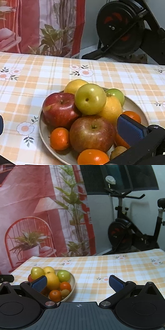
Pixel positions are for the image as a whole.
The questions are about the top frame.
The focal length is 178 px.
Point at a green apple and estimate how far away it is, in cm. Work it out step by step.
Location: (90, 98)
Edges: (79, 88), (102, 110)
Size in the image = sqrt((102 - 79)^2 + (110 - 88)^2) = 32 px
Real size: about 4.7 cm
Distance = focal length * real size / size in the image = 178 * 4.7 / 32 = 26.1 cm
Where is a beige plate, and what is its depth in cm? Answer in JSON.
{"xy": [42, 131], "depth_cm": 26.9}
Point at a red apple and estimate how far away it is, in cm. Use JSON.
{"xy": [60, 109], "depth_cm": 26.5}
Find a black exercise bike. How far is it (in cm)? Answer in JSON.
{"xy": [155, 42], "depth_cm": 117.4}
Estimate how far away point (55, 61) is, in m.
0.51
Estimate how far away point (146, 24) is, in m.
1.24
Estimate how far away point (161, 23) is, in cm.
131.0
